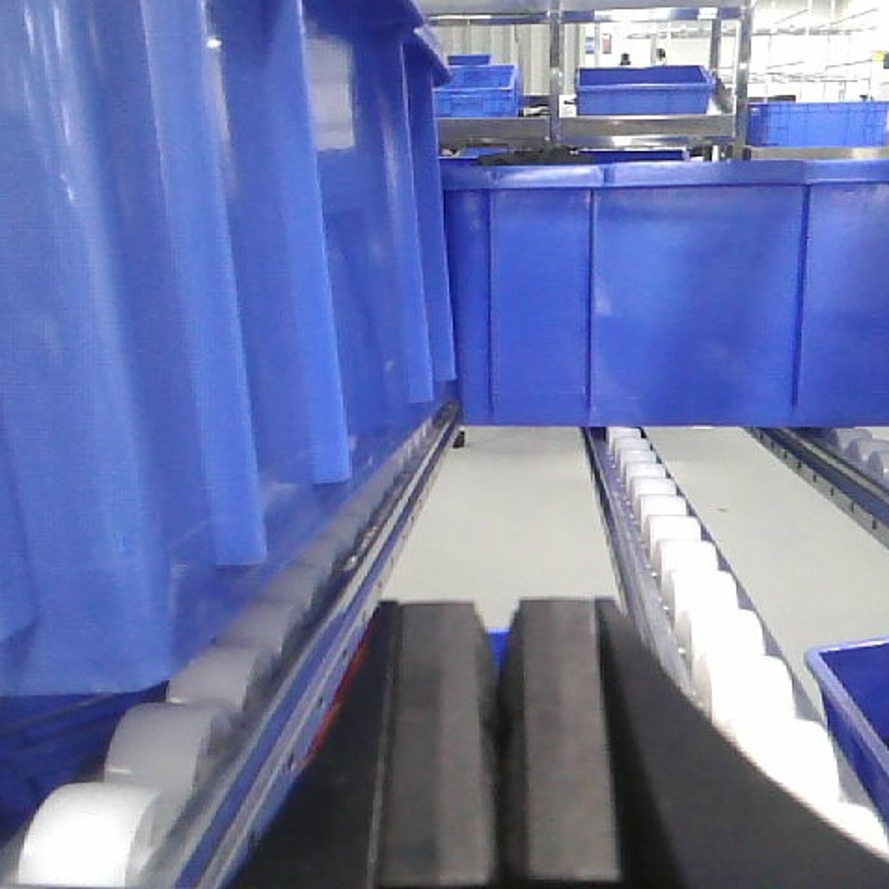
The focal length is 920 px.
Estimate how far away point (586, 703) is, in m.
0.088
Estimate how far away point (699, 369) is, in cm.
62.5
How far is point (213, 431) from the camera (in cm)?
22.2
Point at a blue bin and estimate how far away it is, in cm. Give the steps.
Pixel: (640, 293)
Endpoints: (711, 164), (711, 423)
Size in pixels = 423 - 164 = 259 px
Physical size ≈ 16.9 cm
Distance from the camera = focal length · physical size / size in pixels = 920 · 16.9 / 259 = 60.0 cm
